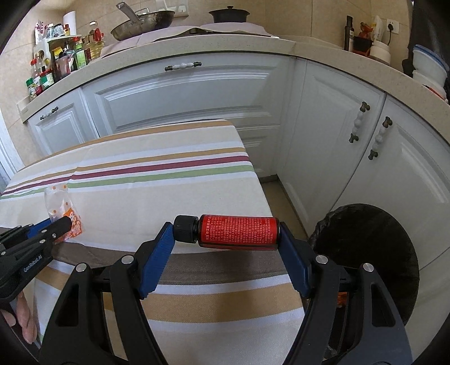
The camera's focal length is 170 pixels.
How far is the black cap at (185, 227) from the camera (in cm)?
11.3
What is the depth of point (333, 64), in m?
0.332
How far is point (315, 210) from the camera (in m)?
0.623
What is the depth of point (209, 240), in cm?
10.5
